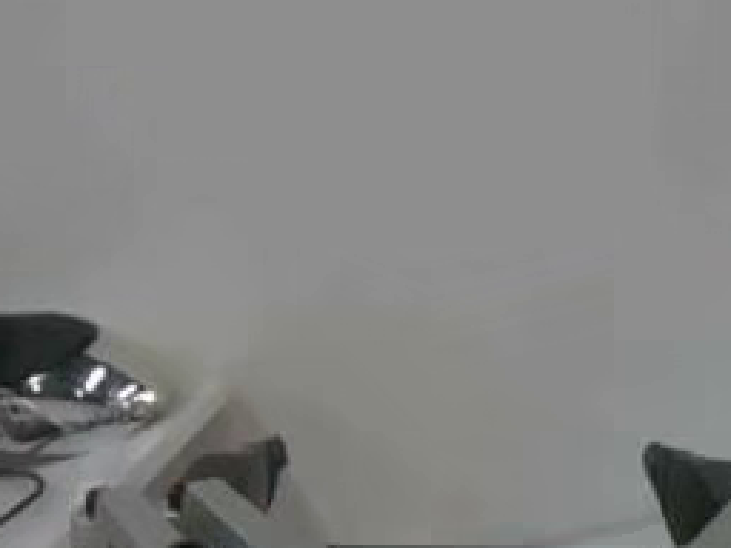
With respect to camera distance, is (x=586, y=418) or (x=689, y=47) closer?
(x=689, y=47)

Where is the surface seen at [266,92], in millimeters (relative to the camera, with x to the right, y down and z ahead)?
(-74, -139, 719)

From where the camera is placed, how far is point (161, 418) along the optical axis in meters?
0.720

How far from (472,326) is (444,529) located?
17.2 centimetres

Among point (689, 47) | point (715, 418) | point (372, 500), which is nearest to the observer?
point (689, 47)

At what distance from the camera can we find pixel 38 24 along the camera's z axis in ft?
2.450

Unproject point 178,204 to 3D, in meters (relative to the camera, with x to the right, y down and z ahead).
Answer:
(-0.146, -0.056, 0.753)

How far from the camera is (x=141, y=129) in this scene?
74.7 centimetres

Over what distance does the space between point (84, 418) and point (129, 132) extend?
0.726 feet

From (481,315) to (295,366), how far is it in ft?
0.511

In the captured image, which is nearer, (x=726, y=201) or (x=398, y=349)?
(x=726, y=201)

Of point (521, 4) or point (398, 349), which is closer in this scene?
point (521, 4)

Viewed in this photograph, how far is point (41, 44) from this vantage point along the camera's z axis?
0.750m

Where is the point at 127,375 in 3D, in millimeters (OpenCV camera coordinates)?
(-181, 76, 738)

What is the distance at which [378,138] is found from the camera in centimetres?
70.8

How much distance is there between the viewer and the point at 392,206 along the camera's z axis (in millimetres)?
717

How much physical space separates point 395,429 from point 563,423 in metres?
0.133

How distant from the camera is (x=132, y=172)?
75.6 centimetres

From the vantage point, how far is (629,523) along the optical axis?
0.723 m

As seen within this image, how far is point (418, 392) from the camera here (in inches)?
29.30

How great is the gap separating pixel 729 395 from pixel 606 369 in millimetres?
93

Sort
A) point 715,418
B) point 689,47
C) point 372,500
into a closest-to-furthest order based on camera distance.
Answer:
point 689,47 → point 715,418 → point 372,500

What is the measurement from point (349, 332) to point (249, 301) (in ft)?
0.276
